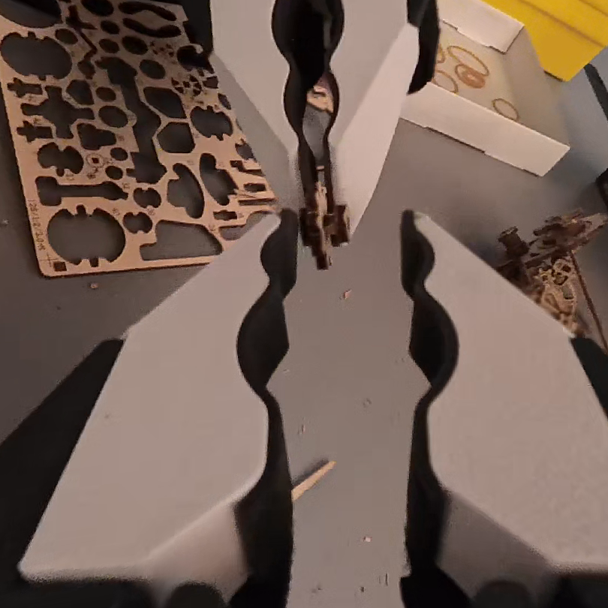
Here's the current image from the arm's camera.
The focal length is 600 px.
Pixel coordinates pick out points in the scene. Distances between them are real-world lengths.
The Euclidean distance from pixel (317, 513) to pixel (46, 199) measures 7 inches.
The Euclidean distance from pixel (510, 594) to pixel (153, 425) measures 2 inches.
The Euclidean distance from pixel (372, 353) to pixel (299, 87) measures 6 inches.
